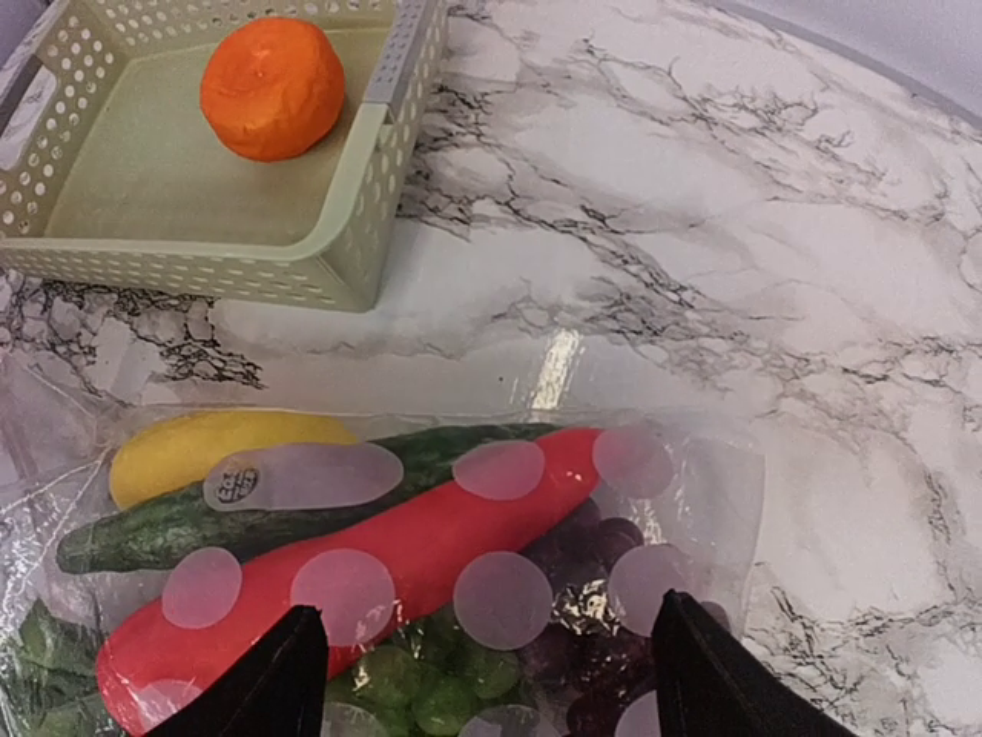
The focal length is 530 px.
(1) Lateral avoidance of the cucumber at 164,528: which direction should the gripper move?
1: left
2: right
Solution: 2
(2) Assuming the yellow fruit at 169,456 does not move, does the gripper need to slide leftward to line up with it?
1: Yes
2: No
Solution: 1
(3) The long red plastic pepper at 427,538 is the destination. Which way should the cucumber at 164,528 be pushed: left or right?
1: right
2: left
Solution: 1
